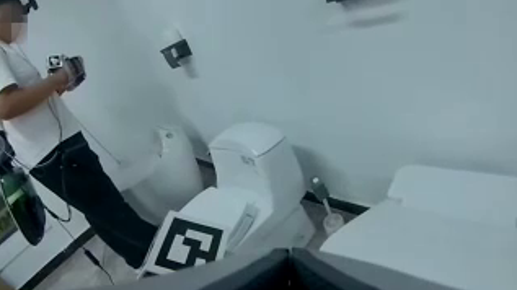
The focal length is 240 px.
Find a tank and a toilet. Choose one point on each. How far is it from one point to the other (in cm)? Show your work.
Tank: at (253, 155), depth ≈ 90.0 cm
Toilet: at (256, 199), depth ≈ 96.9 cm
Difference in the image plane ≈ 18.6 cm
Depth difference = 96.9 - 90.0 = 6.9 cm
Distance = √(difference in the image plane² + depth difference²) = √(18.6² + 6.9²) = 19.8 cm
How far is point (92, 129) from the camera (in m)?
2.005
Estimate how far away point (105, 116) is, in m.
2.090
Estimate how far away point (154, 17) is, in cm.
134.8
